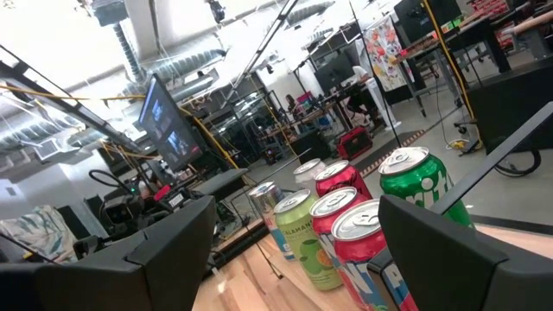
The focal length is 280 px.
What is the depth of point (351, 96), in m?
4.35
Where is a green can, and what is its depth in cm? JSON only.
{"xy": [292, 216], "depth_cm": 34.5}
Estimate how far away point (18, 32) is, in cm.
278.3
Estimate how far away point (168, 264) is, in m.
0.07
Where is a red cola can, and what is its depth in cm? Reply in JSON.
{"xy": [358, 234], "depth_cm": 21.6}
